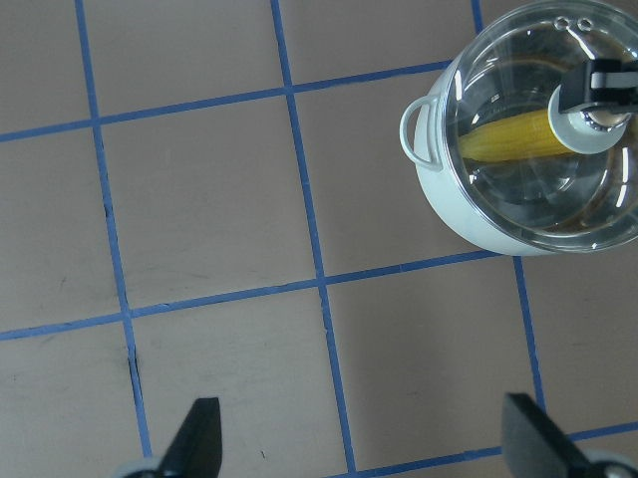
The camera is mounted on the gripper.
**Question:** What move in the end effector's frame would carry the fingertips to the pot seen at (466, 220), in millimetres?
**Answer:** Right by 135 mm / up by 45 mm / forward by 316 mm

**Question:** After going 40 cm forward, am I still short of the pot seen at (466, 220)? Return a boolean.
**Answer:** False

